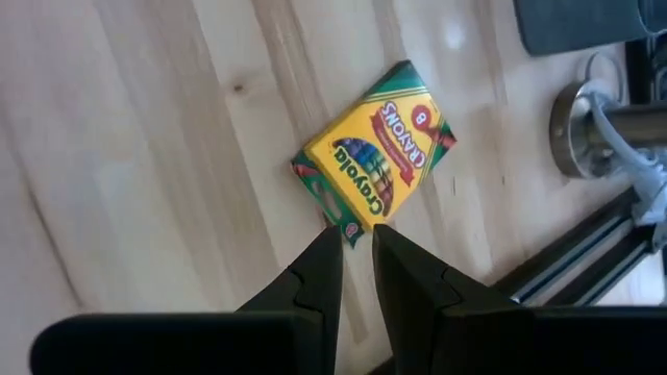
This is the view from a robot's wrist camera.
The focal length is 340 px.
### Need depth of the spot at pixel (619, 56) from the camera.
Approx. 14.2 inches.

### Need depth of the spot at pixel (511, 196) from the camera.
Approx. 11.8 inches.

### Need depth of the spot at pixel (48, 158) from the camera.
Approx. 6.1 inches.

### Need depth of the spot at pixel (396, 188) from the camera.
Approx. 9.0 inches.

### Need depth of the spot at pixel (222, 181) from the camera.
Approx. 7.5 inches.

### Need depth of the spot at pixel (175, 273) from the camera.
Approx. 7.1 inches.

